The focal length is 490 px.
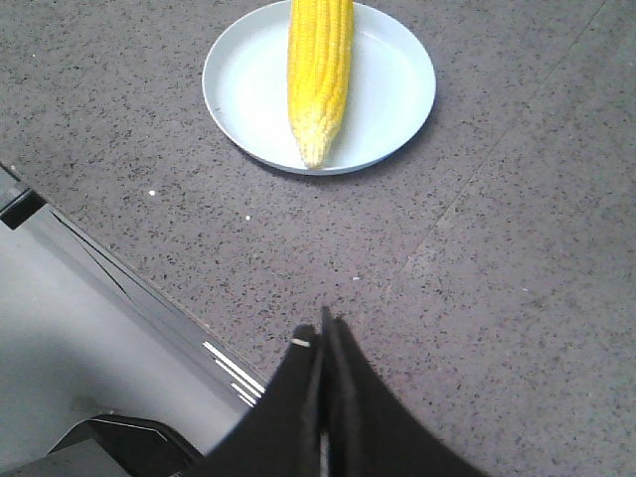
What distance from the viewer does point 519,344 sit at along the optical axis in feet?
1.019

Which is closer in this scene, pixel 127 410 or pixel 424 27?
pixel 424 27

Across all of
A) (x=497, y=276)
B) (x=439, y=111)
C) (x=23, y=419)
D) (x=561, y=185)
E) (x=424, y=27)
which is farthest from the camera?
(x=23, y=419)

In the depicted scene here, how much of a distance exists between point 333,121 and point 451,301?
14.7cm

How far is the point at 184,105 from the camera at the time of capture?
0.398m

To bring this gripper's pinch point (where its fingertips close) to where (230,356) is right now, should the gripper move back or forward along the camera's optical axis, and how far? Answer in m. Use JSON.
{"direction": "forward", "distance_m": 0.201}

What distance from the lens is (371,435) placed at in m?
0.070

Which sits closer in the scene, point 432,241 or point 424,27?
point 432,241

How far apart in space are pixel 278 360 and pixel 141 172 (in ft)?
0.572

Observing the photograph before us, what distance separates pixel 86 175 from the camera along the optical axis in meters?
0.363

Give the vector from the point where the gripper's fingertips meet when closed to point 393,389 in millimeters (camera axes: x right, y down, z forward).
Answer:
(44, 66, 179)

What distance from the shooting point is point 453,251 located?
13.41 inches

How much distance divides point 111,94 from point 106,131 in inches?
1.50

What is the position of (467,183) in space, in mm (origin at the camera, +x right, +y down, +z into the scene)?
(115, -33, 369)

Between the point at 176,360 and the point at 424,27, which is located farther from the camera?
the point at 176,360

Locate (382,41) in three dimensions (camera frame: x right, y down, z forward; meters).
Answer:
(0.059, -0.162, 0.429)

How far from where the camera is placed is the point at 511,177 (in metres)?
0.372

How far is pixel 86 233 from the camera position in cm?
34.2

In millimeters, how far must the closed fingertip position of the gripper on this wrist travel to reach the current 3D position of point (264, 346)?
197

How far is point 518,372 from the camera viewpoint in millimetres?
302

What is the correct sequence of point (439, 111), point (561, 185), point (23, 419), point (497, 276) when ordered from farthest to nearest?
point (23, 419)
point (439, 111)
point (561, 185)
point (497, 276)

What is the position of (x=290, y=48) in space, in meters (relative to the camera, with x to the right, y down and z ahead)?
(-0.019, -0.137, 0.376)

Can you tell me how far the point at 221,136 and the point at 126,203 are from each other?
87 millimetres

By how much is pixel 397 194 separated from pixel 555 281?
121 millimetres

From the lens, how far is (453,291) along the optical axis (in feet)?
1.071

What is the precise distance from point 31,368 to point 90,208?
92.1 centimetres

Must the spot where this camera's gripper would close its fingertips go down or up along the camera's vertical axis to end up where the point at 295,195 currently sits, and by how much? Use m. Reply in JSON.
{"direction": "up", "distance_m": 0.055}
